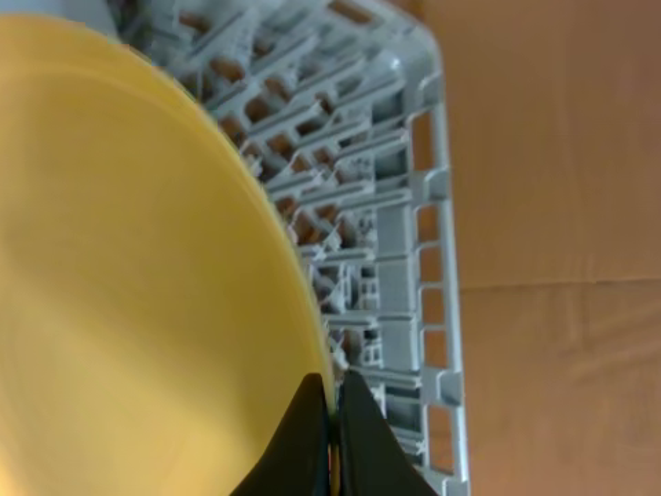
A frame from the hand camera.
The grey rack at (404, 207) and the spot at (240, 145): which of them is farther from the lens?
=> The grey rack at (404, 207)
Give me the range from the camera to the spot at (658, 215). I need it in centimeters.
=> 42.0 cm
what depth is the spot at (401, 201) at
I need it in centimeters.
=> 42.6 cm
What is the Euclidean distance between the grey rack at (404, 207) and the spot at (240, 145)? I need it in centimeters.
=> 16.8 cm
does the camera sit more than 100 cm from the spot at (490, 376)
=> No
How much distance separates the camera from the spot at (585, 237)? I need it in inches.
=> 18.3 in
